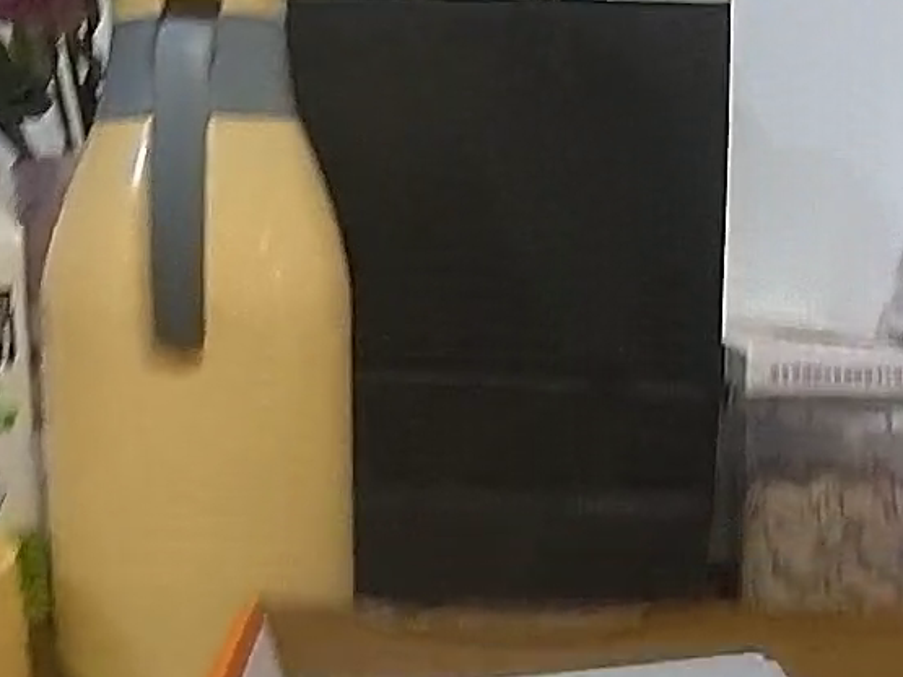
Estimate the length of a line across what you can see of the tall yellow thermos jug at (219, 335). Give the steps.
Actual span ≈ 13.2 cm
Opposite edges: (41, 339), (349, 333)
Span in pixels = sqrt((349 - 41)^2 + (339 - 333)^2) = 308 px
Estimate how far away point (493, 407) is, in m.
0.630
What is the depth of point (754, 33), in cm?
69.3
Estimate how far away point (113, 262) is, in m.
0.466
